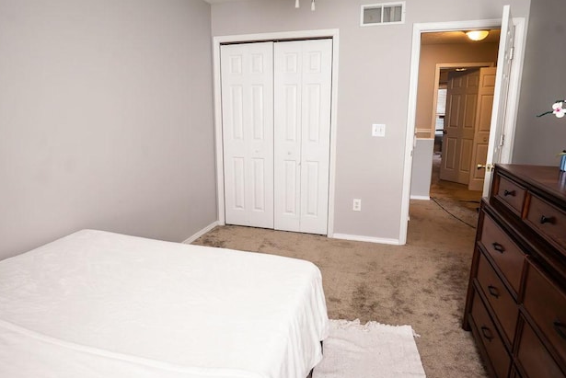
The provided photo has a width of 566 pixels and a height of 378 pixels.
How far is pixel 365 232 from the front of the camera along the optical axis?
145 inches

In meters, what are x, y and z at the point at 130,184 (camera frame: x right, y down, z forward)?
(-1.16, -0.03, 2.63)

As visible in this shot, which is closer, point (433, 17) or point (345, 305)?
point (345, 305)

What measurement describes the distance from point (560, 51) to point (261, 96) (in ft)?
8.20

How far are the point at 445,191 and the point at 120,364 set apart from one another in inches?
234

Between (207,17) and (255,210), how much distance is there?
7.02 ft

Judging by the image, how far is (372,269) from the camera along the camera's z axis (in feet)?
9.91

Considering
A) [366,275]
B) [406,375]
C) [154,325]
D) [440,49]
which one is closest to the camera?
[154,325]

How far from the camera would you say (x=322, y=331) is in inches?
64.5

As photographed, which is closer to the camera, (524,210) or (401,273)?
(524,210)

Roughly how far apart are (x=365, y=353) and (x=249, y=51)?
9.98ft

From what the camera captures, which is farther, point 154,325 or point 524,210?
point 524,210

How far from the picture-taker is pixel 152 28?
279 cm

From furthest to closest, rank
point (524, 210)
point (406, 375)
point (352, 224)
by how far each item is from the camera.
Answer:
point (352, 224)
point (406, 375)
point (524, 210)

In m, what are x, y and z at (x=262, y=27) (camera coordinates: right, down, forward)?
(-0.21, -1.67, 3.56)

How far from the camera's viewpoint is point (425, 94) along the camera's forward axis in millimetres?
5627

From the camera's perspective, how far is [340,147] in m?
3.58

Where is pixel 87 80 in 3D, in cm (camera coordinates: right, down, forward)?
(-124, -69, 220)

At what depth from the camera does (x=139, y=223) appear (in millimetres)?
2756

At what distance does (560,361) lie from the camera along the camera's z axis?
3.54 feet

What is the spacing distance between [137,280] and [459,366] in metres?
1.71

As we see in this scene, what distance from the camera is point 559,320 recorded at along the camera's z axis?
1098 mm

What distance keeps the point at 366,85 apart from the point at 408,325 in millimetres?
2211
